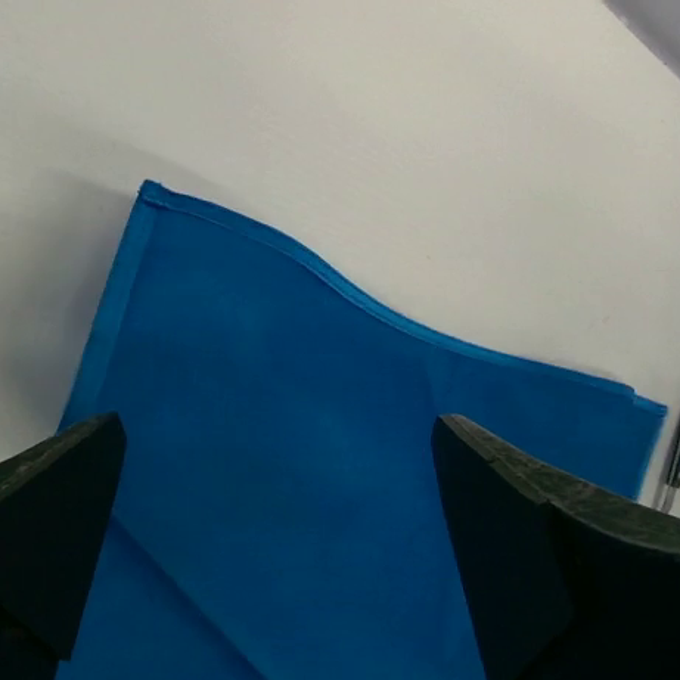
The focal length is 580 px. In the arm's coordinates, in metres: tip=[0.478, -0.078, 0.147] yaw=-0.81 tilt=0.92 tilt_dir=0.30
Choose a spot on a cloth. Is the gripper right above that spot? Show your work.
Cloth: at (276, 571)
Spot straight below the gripper: (145, 375)
Error right in the picture ≈ 0.066 m
Error up in the picture ≈ -0.107 m
Picture right, in the arm's axes = (cos(yaw), sin(yaw)) = (cos(-0.81), sin(-0.81)) = (0.689, -0.724)
Picture up, in the arm's axes = (-sin(yaw), cos(yaw)) = (0.724, 0.689)
Move = error right × picture right + error up × picture up = 0.066 × (0.689, -0.724) + (-0.107) × (0.724, 0.689) = (-0.032, -0.122) m
New position = tip + move = (0.478, -0.078) + (-0.032, -0.122) = (0.446, -0.200) m
Distance to move = √((-0.032)² + (-0.122)²) = 0.126 m
Lined up (within 0.02 m)? 0.126 ≥ 0.02, so no
